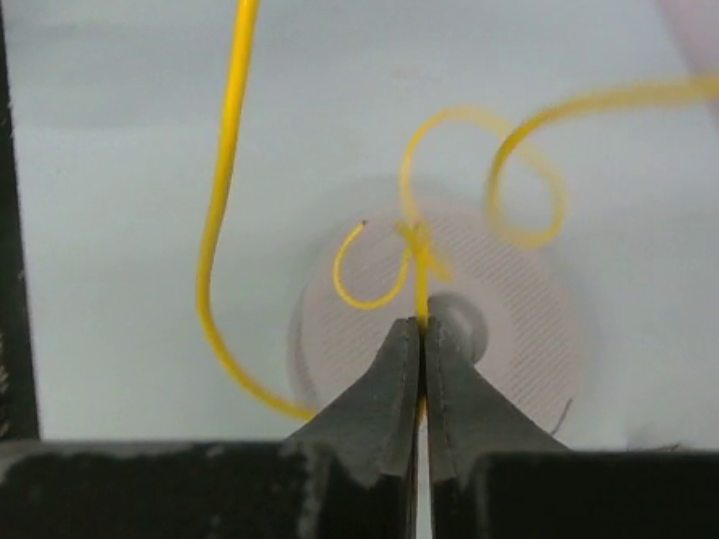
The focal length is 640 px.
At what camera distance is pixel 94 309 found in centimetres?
43.0

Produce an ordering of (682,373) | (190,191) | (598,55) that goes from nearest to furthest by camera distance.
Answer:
(190,191) → (682,373) → (598,55)

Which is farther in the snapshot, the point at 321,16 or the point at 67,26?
the point at 321,16

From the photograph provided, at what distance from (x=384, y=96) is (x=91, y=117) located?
23.7cm

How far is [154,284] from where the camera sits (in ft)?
1.466

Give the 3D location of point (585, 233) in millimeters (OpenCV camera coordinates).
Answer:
(210, -33, 569)

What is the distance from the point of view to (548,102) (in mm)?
623

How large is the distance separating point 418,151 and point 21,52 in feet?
1.021

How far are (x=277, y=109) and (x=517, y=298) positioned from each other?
25.0 centimetres

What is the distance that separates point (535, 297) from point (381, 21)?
316mm

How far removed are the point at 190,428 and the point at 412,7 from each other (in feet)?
1.457

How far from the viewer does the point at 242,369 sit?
437 mm

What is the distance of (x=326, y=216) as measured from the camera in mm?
502

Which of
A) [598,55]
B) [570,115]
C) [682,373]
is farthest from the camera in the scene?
[598,55]

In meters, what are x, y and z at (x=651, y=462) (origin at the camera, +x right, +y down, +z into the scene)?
(0.016, 0.010, 0.032)

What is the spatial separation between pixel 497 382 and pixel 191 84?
331 millimetres

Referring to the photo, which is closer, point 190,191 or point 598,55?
point 190,191

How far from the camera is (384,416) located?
89 mm

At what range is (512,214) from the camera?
1.819 ft

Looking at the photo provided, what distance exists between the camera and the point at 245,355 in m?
0.443

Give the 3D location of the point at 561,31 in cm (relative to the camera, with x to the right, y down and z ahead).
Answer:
(22.2, -26.3, 67.3)

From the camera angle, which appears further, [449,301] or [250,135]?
[250,135]

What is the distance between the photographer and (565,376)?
429mm
